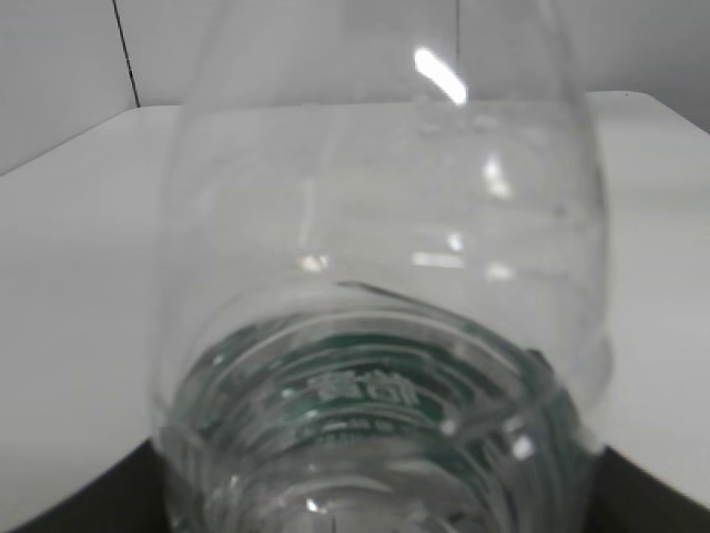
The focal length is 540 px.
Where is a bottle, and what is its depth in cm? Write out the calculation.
Location: (445, 249)
Opposite edges: (159, 266), (605, 266)
Span in pixels = 605 − 159 = 446 px
True span ≈ 24.7 cm
Depth = focal length × true span ÷ span in pixels = 540 × 24.7 ÷ 446 = 29.9 cm
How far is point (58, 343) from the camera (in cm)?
25.4
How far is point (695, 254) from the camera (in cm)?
29.3
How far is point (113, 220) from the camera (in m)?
0.377
